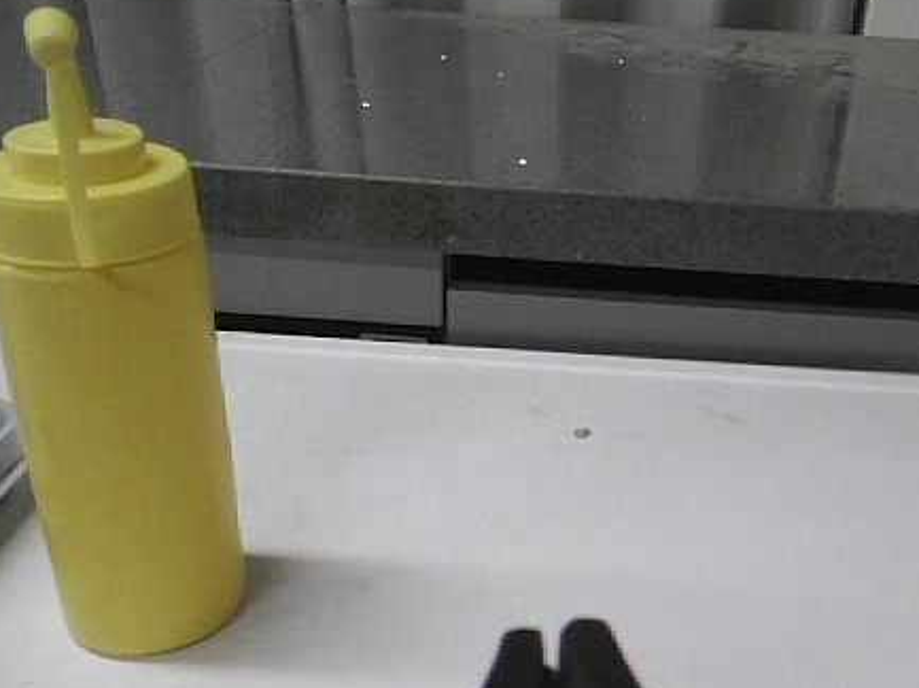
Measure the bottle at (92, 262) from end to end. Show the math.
Physical size ≈ 20.3 cm
Endpoints: (46, 9), (163, 651)
Size in pixels = √((163 - 46)² + (651 - 9)²) = 653 px
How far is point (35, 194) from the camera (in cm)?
28.6
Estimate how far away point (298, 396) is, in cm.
53.5
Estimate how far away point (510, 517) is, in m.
0.448
